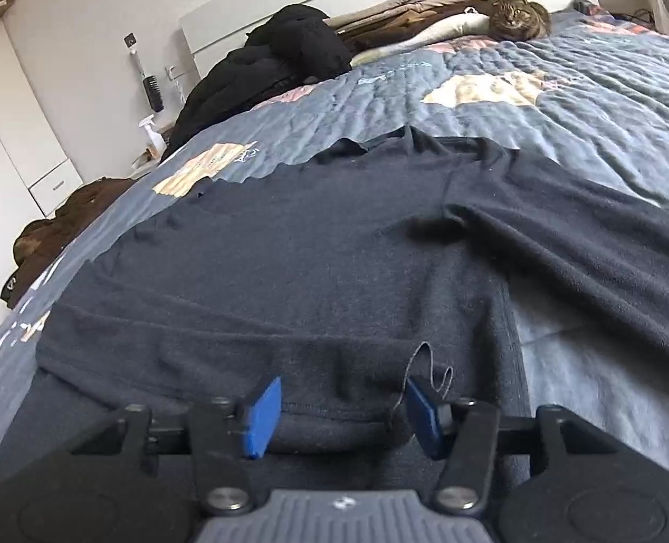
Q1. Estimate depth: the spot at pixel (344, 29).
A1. 1.064 m.

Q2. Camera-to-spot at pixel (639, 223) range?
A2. 0.187 m.

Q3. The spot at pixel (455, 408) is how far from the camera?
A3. 0.095 m.

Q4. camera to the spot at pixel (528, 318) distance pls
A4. 0.180 m.

